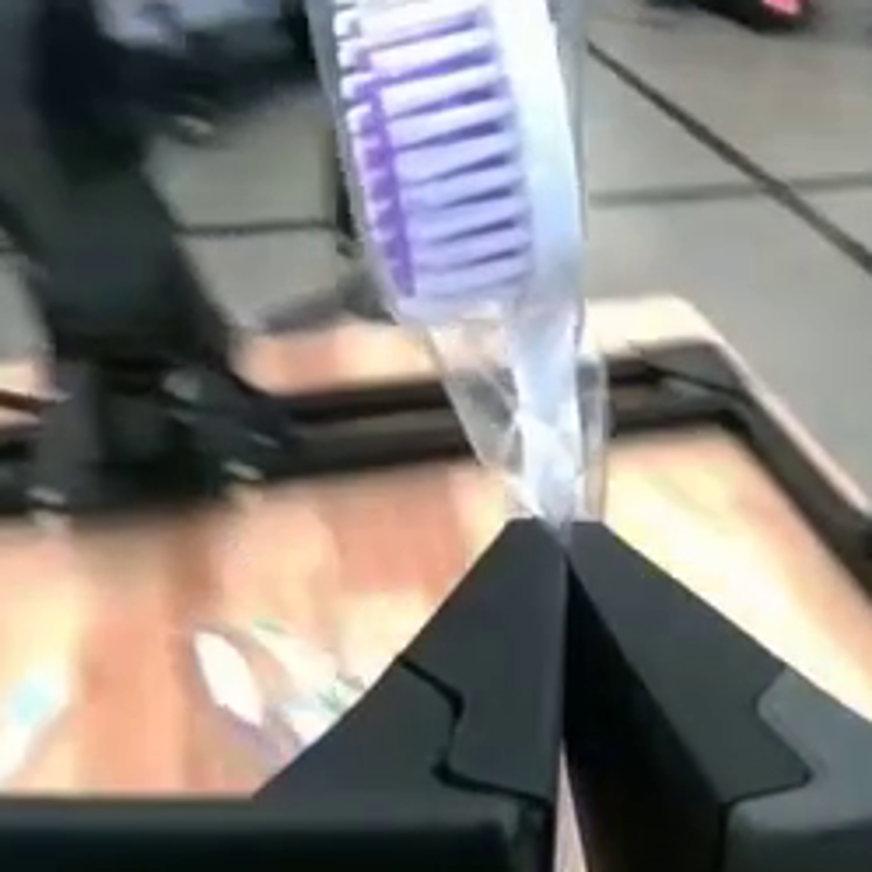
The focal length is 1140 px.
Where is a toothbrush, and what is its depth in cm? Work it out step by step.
Location: (453, 75)
Edge pixels: (366, 237), (578, 211)
Span in pixels = √((578 − 366)² + (237 − 211)²) = 214 px
Actual span ≈ 2.0 cm
Distance from the camera = focal length × actual span ÷ span in pixels = 1140 × 2.0 ÷ 214 = 10.7 cm
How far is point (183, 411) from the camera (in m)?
0.638
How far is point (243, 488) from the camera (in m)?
0.670
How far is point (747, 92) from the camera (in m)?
4.123
